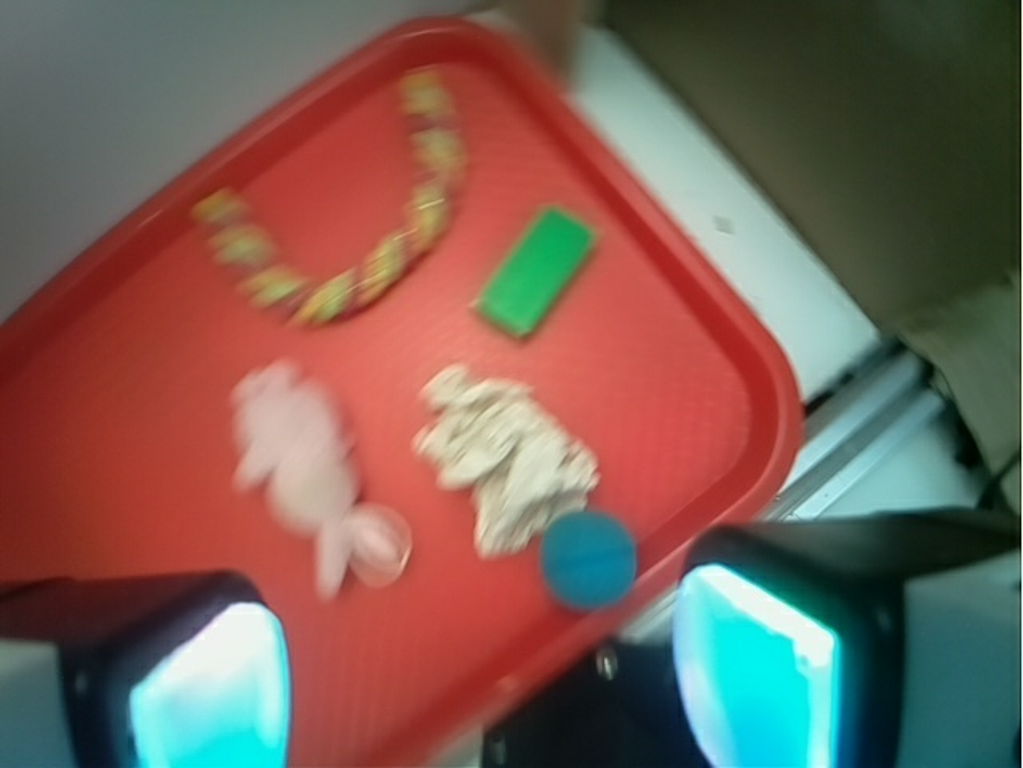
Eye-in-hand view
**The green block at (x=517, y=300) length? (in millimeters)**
62 millimeters.

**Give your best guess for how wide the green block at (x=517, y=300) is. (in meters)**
0.030 meters.

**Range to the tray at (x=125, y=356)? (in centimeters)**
26.4 centimeters.

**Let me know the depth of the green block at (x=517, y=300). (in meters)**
0.245 meters.

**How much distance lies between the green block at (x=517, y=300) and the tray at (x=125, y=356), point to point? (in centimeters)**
20.3 centimeters.

